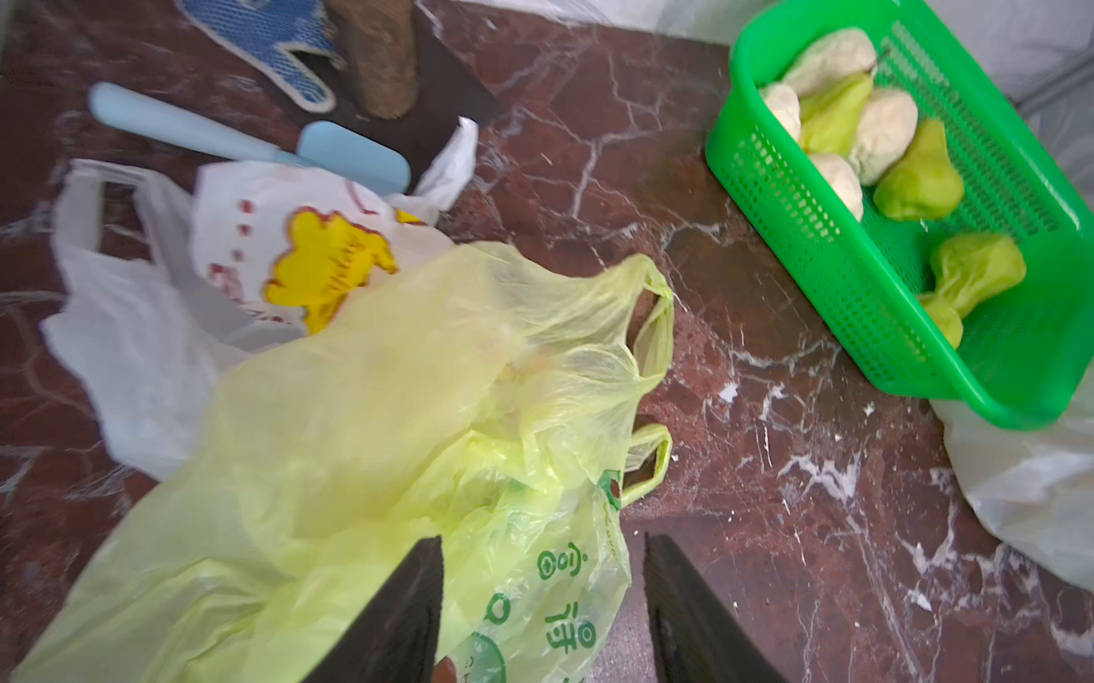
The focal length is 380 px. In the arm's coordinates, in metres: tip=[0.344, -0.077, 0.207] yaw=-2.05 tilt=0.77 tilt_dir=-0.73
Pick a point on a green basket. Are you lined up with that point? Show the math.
Green basket: pixel (860, 268)
Spot straight below the gripper: (487, 495)
Offset right in the picture ~ 0.285 m
Offset up in the picture ~ 0.155 m
Picture right, in the arm's axes = (cos(yaw), sin(yaw)) = (cos(-2.05), sin(-2.05)) = (-0.461, -0.887)
Picture up, in the arm's axes = (-sin(yaw), cos(yaw)) = (0.887, -0.461)
Move = offset right * picture right + offset up * picture up = 0.285 * (-0.461, -0.887) + 0.155 * (0.887, -0.461) = (0.006, -0.324) m
Target = tip + move = (0.344, -0.077) + (0.006, -0.324) = (0.350, -0.401) m
Length of the move = sqrt(0.006**2 + (-0.324)**2) = 0.324 m
Lined up (within 0.02 m)? 0.324 >= 0.02, so no
